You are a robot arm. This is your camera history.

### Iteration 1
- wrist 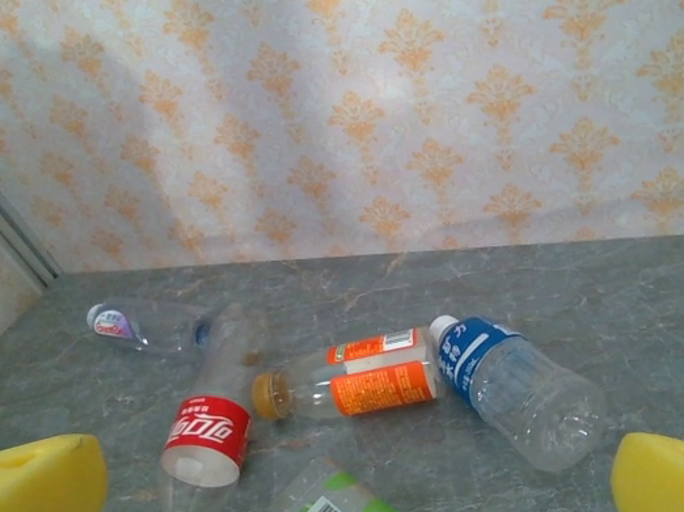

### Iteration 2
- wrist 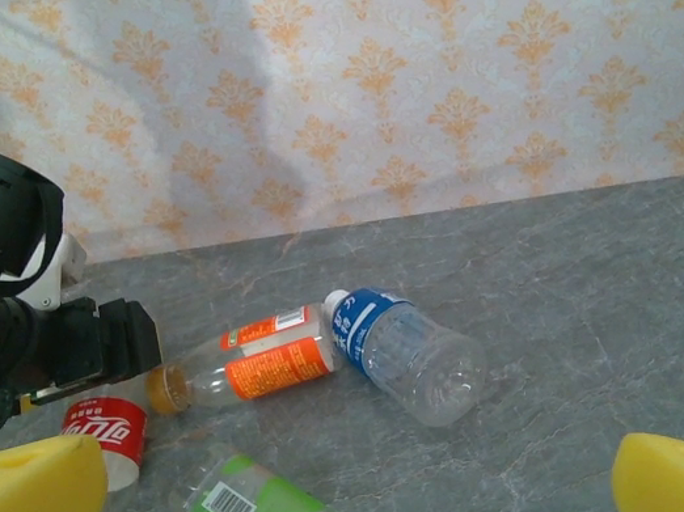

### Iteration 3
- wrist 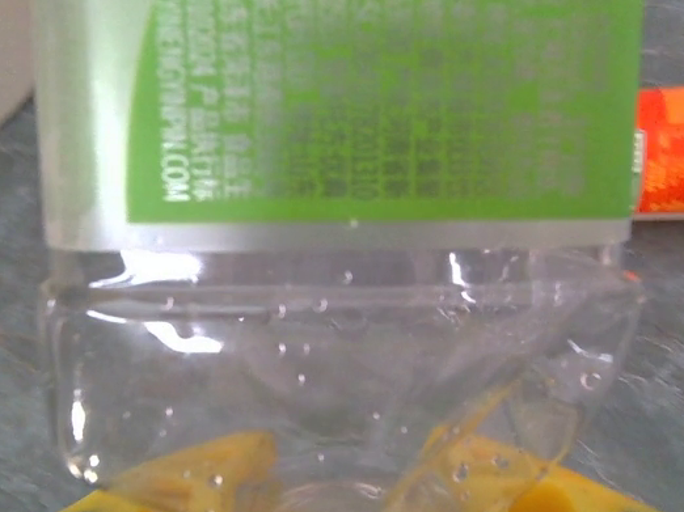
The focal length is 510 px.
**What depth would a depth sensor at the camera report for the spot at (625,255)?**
The range from the camera to the spot at (625,255) is 24.4 cm.

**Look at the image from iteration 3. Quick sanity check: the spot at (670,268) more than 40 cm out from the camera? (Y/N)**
N

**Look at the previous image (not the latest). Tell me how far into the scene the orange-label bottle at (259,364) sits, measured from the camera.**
Seen from the camera, the orange-label bottle at (259,364) lies at a depth of 39.3 cm.

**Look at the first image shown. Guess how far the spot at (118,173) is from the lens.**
In camera coordinates, the spot at (118,173) has a depth of 66.4 cm.

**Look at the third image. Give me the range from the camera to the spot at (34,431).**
The estimated depth of the spot at (34,431) from the camera is 27.7 cm.

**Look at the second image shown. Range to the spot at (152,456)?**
The photo places the spot at (152,456) at a depth of 41.7 cm.

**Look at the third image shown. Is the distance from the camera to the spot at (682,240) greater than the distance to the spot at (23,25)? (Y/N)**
N

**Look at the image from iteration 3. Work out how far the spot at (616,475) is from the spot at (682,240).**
The spot at (616,475) and the spot at (682,240) are 11.6 cm apart.

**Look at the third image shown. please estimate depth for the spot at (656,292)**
The distance between the camera and the spot at (656,292) comes out to 23.2 cm.

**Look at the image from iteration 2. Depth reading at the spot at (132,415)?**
Measured from the camera, the spot at (132,415) is 40.0 cm away.

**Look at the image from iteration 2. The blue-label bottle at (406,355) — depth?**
The distance between the lens and the blue-label bottle at (406,355) is 33.8 cm.

